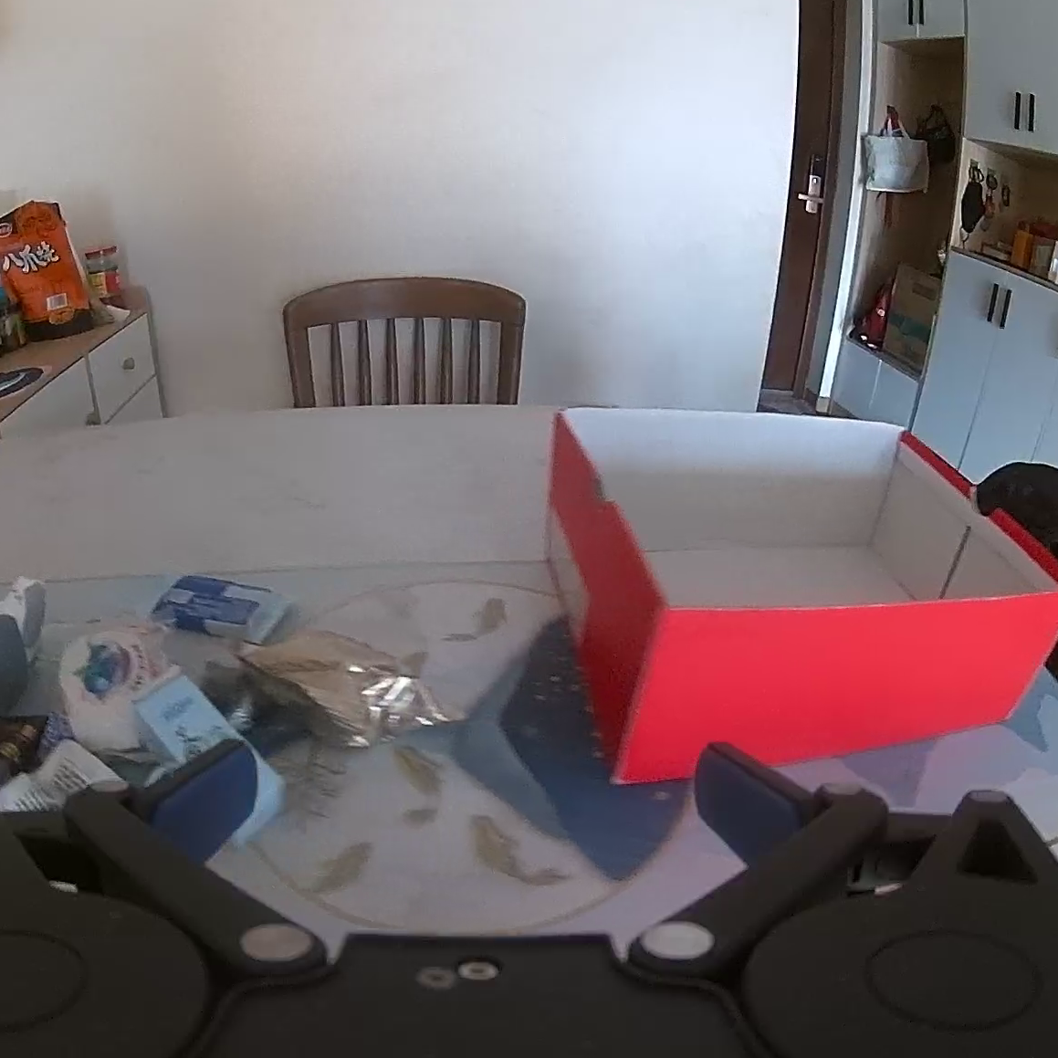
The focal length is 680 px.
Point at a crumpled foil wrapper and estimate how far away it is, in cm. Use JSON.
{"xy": [359, 686], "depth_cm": 30.4}
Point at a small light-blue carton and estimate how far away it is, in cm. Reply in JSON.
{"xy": [194, 728], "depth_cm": 27.7}
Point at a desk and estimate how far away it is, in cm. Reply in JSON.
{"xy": [350, 476], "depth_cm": 57.3}
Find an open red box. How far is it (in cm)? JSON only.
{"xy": [842, 677], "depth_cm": 28.2}
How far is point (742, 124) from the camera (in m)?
1.042
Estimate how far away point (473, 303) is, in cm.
118.3
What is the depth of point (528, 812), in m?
0.302
